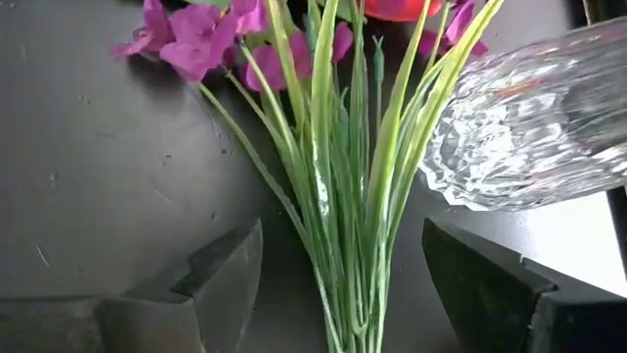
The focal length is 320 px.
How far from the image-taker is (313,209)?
113 millimetres

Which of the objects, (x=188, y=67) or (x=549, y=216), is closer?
(x=188, y=67)

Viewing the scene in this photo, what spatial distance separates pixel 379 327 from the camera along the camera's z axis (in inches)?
4.55

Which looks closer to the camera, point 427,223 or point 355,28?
point 427,223

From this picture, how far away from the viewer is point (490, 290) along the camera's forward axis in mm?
71

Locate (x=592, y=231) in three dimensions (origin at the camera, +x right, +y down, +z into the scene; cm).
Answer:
(14.3, 2.9, 16.5)

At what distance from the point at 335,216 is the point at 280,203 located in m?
0.03

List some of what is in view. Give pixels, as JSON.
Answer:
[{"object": "clear glass vase", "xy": [530, 127]}]

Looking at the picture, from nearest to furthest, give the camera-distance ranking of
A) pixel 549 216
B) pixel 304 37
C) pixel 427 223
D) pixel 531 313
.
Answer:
pixel 531 313 < pixel 427 223 < pixel 304 37 < pixel 549 216

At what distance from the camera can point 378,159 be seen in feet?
0.38

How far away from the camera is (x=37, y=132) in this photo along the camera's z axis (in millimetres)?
117

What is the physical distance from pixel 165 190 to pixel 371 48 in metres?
0.11

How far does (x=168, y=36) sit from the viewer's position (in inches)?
4.76

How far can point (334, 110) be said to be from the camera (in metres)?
0.12

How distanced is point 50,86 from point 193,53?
0.185ft

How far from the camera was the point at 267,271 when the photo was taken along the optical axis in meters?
0.13

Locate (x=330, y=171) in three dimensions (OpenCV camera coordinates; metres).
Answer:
(0.004, -0.002, 0.113)

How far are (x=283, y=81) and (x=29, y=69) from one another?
0.313 ft
